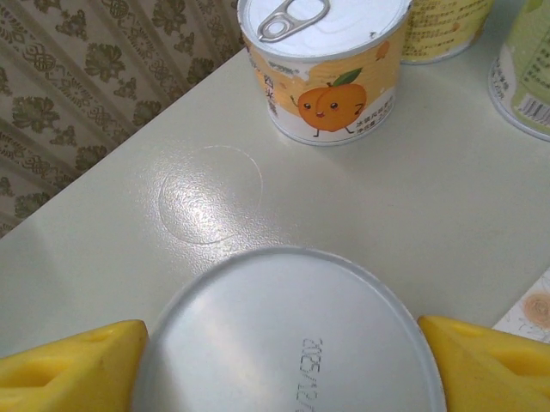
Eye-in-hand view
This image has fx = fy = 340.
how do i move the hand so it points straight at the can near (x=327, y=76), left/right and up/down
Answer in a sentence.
Translate 2.0 cm right and 6.2 cm up.

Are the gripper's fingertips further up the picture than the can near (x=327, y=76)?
No.

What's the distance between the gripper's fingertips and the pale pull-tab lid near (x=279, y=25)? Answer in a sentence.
The pale pull-tab lid near (x=279, y=25) is 12.2 cm away.

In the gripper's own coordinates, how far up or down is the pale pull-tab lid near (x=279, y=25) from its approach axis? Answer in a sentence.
For the arm to point straight at the pale pull-tab lid near (x=279, y=25), its up/down shift in gripper coordinates is 8.1 cm up.

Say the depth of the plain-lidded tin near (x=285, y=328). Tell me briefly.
Somewhere near 8.4 cm.

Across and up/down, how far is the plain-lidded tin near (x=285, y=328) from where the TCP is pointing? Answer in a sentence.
Correction is 0.1 cm right and 0.9 cm up.

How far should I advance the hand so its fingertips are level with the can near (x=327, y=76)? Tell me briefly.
The can near (x=327, y=76): 7.6 cm.

